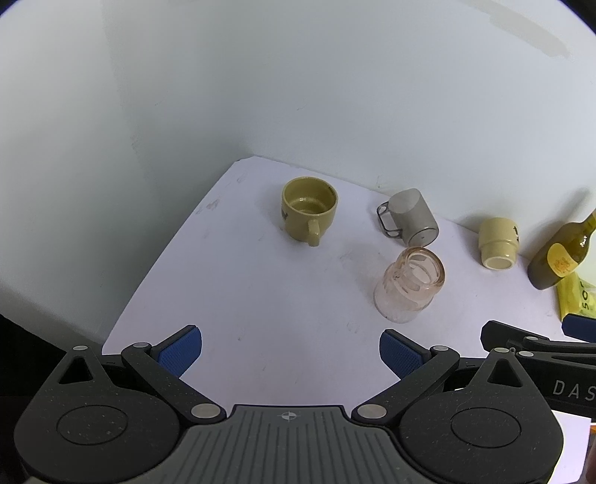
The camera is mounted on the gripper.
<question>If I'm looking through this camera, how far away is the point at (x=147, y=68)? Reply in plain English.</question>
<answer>The point at (x=147, y=68) is at a depth of 462 millimetres.</answer>
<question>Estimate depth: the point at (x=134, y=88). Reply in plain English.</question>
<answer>The picture puts the point at (x=134, y=88) at a depth of 519 millimetres.</answer>
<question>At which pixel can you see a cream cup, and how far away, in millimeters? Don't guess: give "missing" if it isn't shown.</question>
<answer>(x=498, y=242), 411 millimetres</answer>
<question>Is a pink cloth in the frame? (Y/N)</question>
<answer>N</answer>
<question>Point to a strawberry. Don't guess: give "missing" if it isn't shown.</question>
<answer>missing</answer>
